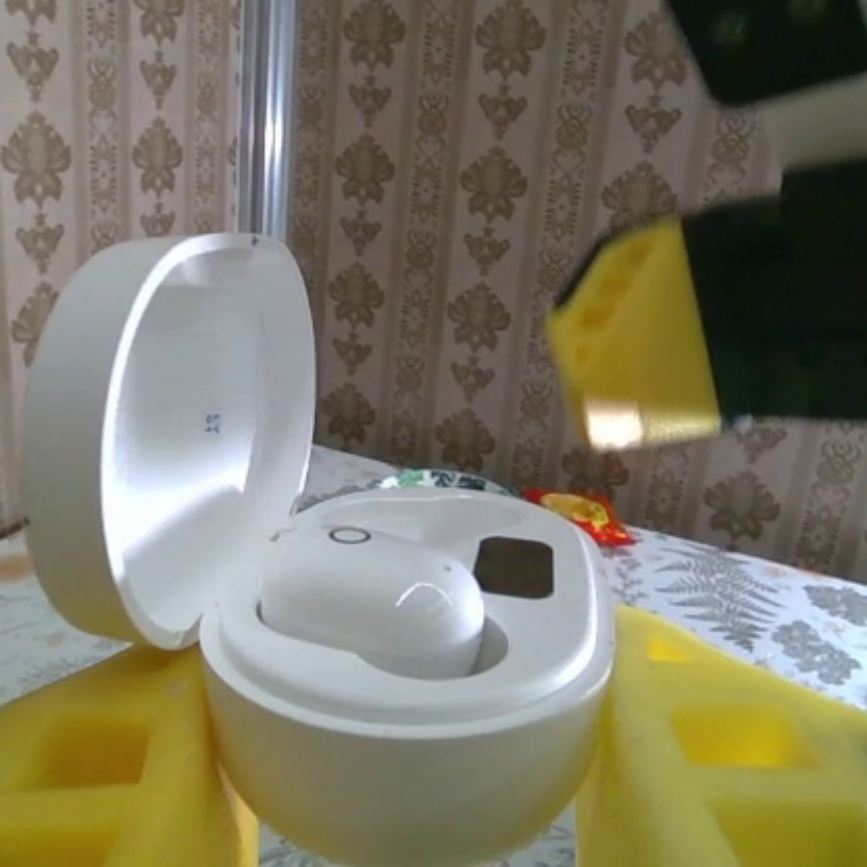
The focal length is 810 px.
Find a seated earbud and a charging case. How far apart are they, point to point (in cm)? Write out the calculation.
Seated earbud: at (384, 597), depth ~ 6.8 cm
Charging case: at (167, 438), depth ~ 8.7 cm
Gap across the image ~ 2.6 cm
Depth gap = 8.7 - 6.8 = 1.9 cm
Straight-line distance = sqrt(gap across the image**2 + depth gap**2) = sqrt(2.6**2 + 1.9**2) = 3.2 cm
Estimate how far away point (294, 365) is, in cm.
11.3
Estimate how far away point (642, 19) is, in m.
0.713
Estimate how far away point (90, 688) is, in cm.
7.1
